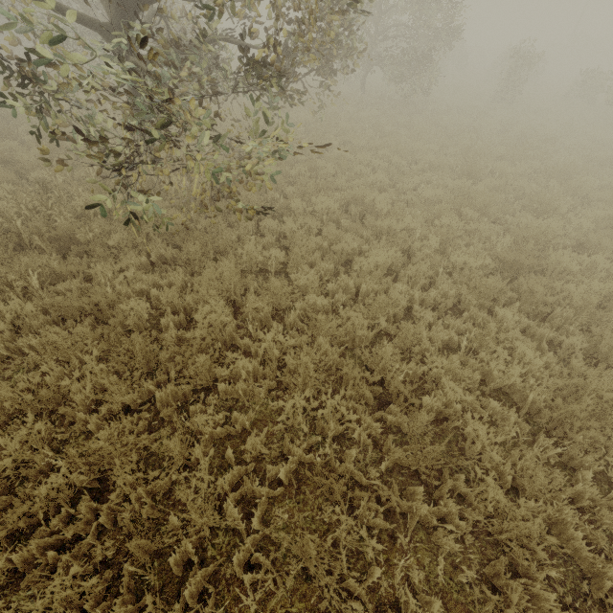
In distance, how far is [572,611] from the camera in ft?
9.13

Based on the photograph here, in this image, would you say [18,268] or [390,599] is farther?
[18,268]

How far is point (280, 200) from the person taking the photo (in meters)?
7.98

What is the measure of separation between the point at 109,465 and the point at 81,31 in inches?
876

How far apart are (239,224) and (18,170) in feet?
24.0

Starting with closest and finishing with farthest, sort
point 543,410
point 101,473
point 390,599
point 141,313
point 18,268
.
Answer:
point 390,599 < point 101,473 < point 543,410 < point 141,313 < point 18,268

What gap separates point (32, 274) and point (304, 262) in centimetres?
447

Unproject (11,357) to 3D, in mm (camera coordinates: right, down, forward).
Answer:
(-4309, 750, 4484)

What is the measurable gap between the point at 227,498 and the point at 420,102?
2123 cm

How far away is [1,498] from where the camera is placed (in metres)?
3.07

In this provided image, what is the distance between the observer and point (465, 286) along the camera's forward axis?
17.1ft

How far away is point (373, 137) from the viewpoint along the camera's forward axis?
1277 centimetres

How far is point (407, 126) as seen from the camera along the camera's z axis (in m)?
13.8

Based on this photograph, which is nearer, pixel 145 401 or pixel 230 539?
pixel 230 539

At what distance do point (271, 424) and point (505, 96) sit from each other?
76.0ft

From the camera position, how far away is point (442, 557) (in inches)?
120

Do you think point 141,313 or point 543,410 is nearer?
point 543,410

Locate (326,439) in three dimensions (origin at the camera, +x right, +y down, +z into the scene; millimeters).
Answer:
(227, 1535, 3547)

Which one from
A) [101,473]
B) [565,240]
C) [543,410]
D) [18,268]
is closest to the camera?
[101,473]

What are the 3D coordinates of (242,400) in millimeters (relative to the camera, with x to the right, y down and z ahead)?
(-863, 1278, 4152)

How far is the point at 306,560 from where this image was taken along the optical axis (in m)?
2.97

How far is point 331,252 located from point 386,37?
15965 millimetres

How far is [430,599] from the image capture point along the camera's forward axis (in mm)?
2633
